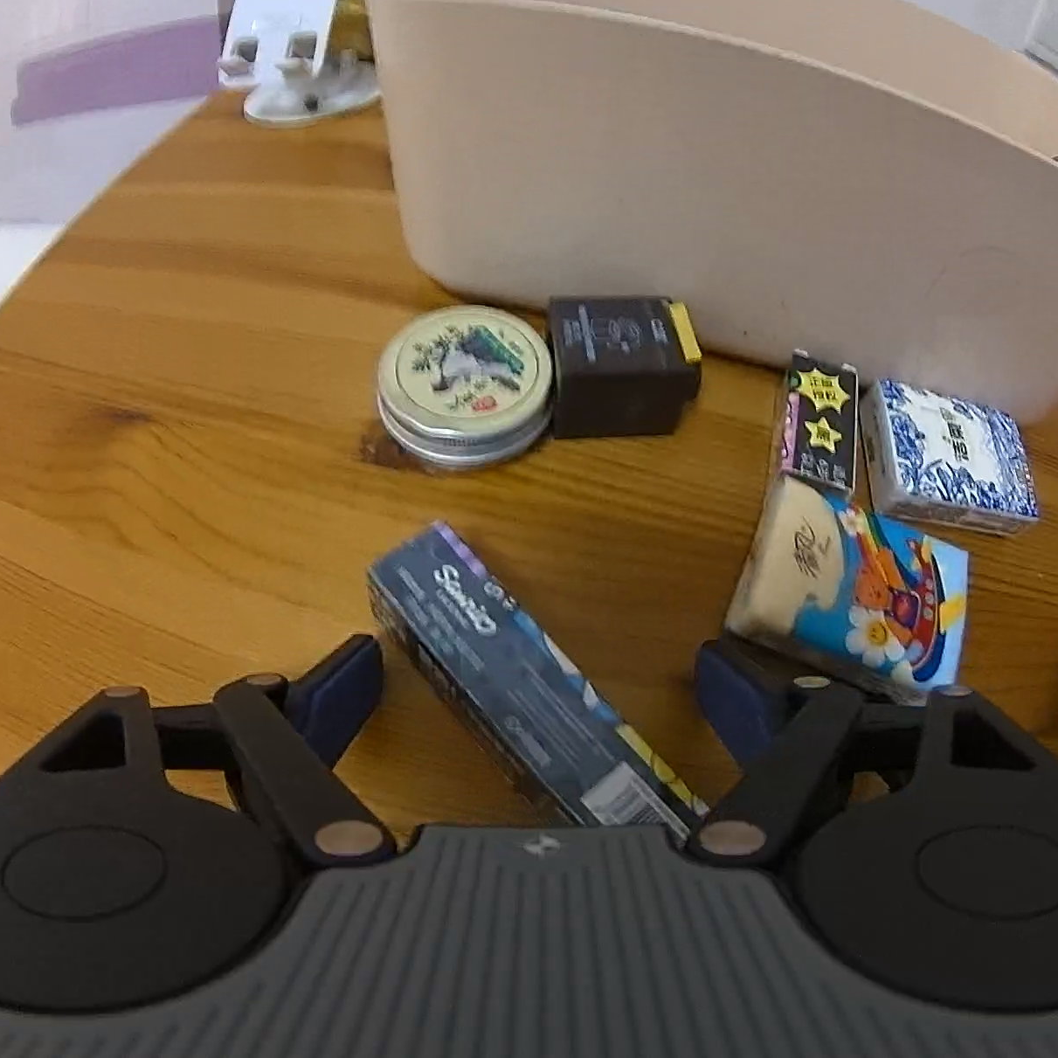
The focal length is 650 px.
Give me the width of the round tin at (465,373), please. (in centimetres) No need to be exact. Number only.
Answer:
5
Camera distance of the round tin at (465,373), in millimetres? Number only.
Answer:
188
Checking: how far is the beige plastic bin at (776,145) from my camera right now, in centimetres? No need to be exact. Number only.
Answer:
14
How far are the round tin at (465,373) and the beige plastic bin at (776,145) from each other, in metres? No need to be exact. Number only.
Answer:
0.11
